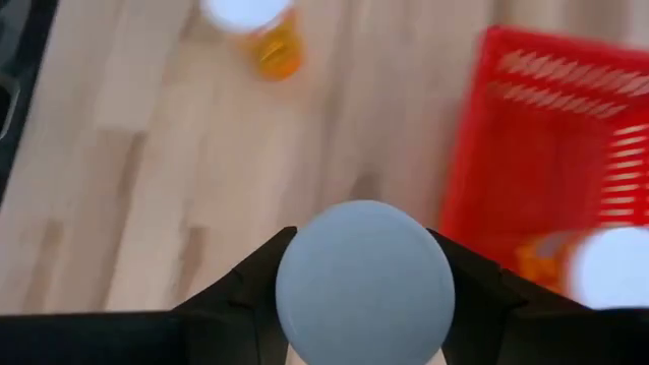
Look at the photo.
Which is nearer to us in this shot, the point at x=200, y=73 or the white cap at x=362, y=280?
The white cap at x=362, y=280

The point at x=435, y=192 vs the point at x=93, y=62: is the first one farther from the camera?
Nope

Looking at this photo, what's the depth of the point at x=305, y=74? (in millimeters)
227 millimeters

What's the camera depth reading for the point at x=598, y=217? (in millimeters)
191 millimeters

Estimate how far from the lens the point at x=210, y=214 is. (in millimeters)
220 millimeters

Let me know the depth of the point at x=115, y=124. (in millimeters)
235 millimeters

